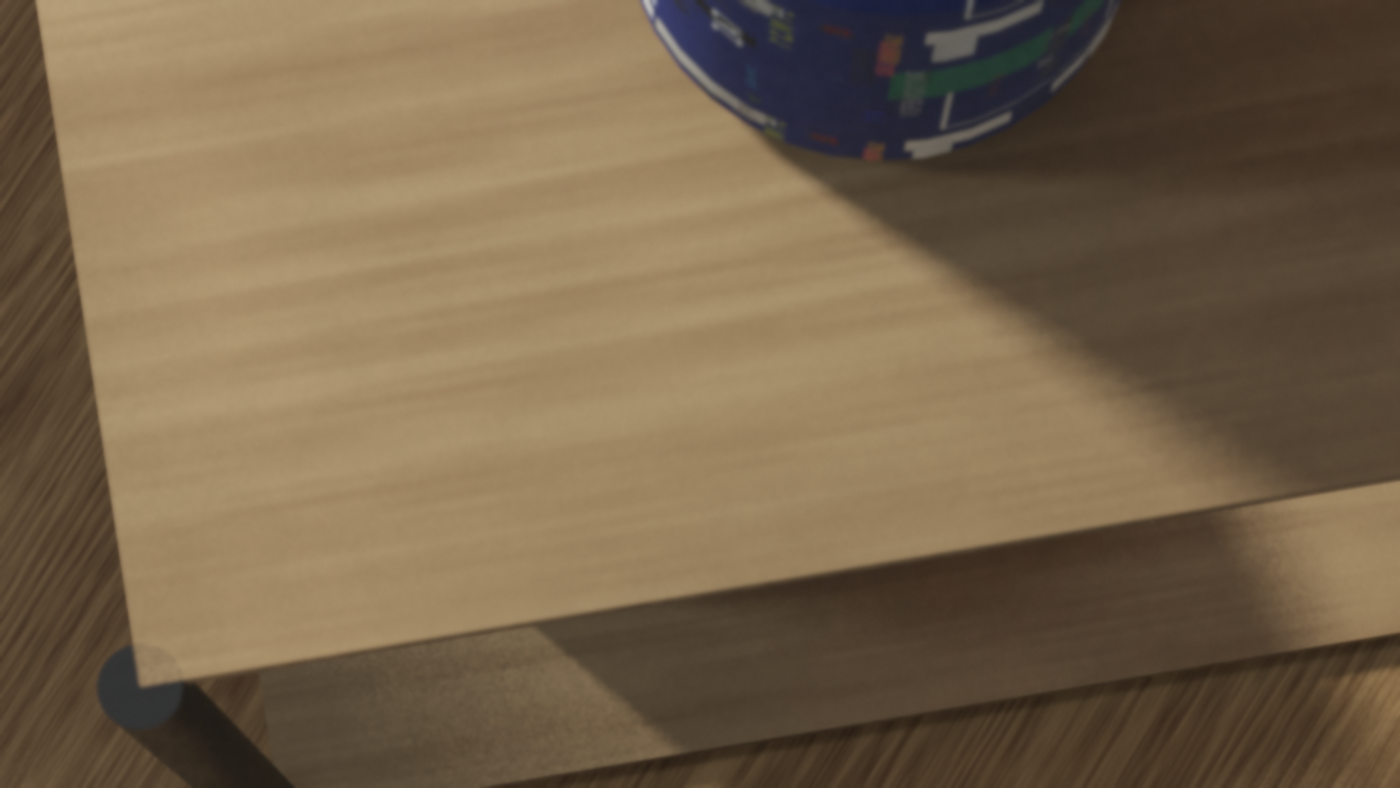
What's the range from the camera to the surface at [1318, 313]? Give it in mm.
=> The depth is 665 mm.
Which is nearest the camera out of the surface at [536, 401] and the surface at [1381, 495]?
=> Closer: the surface at [536, 401]
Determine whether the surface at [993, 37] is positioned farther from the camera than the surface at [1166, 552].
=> no
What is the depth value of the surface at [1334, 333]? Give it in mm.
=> 665 mm or so.
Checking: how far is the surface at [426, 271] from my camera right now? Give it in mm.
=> It's 666 mm away.
